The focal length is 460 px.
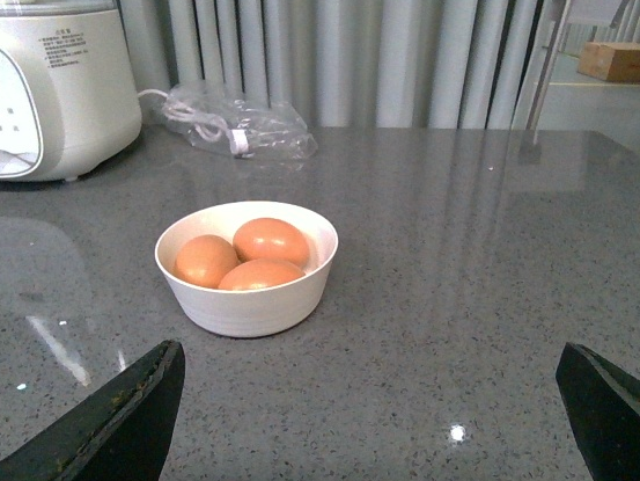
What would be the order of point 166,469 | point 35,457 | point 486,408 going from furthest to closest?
1. point 486,408
2. point 166,469
3. point 35,457

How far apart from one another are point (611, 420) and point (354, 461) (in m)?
0.16

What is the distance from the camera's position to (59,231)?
421mm

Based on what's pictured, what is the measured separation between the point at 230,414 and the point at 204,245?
11.6 centimetres

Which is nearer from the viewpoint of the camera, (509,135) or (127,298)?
(127,298)

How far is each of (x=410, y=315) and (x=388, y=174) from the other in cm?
27.1

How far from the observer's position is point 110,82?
51.6cm

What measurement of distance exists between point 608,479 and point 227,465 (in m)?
0.17

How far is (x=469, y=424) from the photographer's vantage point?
0.765ft

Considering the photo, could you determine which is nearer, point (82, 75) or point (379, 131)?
point (82, 75)

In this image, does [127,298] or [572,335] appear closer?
[572,335]

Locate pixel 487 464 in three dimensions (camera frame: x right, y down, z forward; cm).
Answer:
(8.0, 10.6, 21.4)

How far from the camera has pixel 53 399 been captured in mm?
249

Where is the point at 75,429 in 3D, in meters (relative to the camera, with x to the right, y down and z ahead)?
(-0.038, 0.029, 0.070)

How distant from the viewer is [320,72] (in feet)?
2.32

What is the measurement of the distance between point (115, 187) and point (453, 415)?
1.412 ft

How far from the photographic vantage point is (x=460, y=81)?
0.70m

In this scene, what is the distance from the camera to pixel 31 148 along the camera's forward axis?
1.494 ft

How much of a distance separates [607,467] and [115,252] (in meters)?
0.38

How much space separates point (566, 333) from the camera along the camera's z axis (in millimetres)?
296

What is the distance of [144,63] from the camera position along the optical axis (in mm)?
678

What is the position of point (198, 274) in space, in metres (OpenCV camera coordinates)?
(-0.077, 0.021, 0.292)

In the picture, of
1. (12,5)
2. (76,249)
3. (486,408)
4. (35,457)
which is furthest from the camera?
(12,5)
